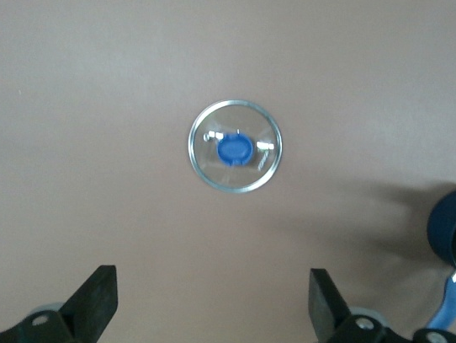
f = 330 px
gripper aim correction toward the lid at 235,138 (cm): right 1.3 / up 7.0
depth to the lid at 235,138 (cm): 55.3
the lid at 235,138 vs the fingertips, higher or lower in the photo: higher
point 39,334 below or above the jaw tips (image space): below
